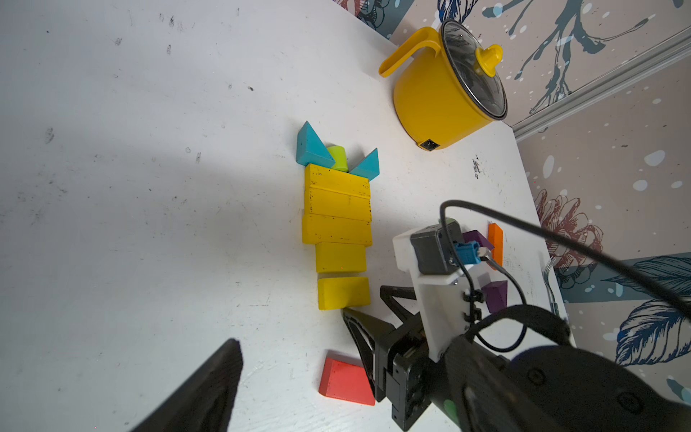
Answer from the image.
Prompt: Sliding the yellow pot at pixel 450,96 straight sideways out of the frame, which way is the shorter trip, left or right?
(A) right (B) left
Response: A

Prompt: A scanner reads this picture one horizontal line at a time, beginning with the bottom line. Which of the yellow rectangular block at pixel 339,257 or the teal triangle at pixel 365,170 does it reach first?
(A) the yellow rectangular block (B) the teal triangle
Response: A

